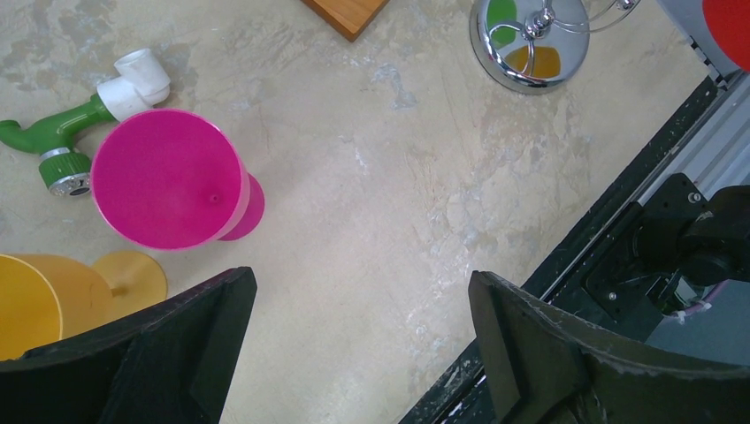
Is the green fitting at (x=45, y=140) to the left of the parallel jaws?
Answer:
yep
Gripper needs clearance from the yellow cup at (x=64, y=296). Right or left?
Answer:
right
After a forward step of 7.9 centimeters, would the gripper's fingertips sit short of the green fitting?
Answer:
yep
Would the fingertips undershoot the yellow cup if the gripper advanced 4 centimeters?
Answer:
nope
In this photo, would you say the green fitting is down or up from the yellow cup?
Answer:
up
